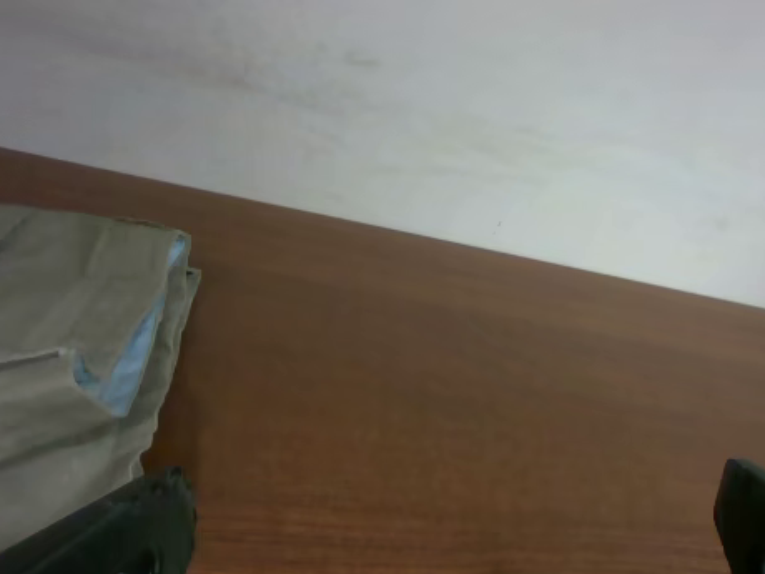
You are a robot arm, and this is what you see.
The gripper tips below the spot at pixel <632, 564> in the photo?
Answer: No.
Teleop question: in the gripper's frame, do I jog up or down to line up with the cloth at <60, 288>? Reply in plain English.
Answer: In the gripper's frame, pointing straight at the cloth at <60, 288> requires the gripper to move down.
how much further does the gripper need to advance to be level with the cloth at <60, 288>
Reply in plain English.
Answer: Counting only the direction the gripper points, the cloth at <60, 288> is ahead of the jaw tips by 23.5 cm.
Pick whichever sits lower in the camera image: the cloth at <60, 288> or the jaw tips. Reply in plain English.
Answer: The jaw tips are lower in the camera image.
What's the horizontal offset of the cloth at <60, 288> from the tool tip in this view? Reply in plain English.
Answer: The lateral offset of the cloth at <60, 288> from the gripper fingertips is 25.3 cm to the left.
